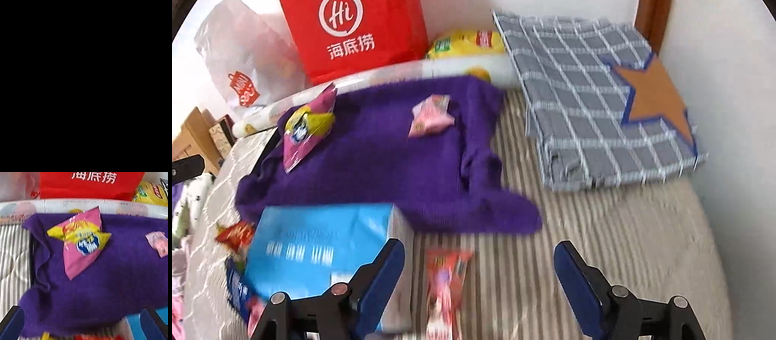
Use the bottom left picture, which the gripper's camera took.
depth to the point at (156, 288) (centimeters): 28.6
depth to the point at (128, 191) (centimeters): 36.4
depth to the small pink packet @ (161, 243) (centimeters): 33.4
